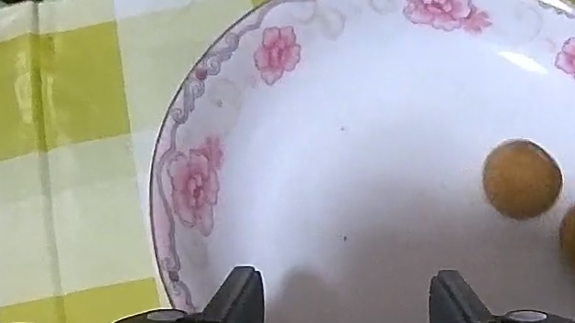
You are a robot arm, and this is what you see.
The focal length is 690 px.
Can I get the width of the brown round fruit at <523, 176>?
The physical width of the brown round fruit at <523, 176> comes out to 2.8 centimetres.
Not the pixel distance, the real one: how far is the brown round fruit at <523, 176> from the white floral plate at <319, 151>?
The distance separating the brown round fruit at <523, 176> and the white floral plate at <319, 151> is roughly 6.9 centimetres.
